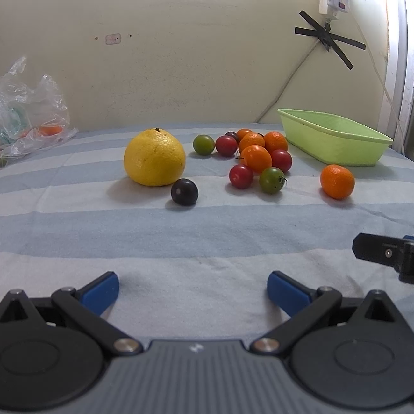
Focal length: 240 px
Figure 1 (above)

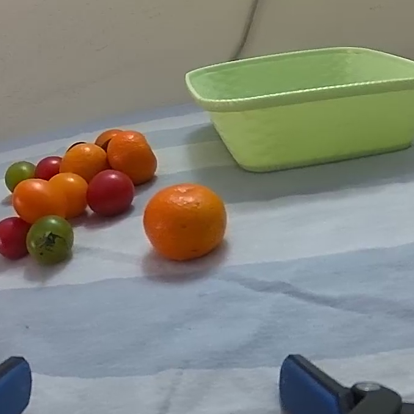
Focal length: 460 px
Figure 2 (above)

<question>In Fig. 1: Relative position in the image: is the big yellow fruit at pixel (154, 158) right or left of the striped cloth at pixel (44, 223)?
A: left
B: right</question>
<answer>B</answer>
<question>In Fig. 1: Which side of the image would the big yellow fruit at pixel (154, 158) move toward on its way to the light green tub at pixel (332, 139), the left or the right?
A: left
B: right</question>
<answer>B</answer>
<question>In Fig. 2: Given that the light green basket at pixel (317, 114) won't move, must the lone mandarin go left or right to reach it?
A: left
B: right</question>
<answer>B</answer>
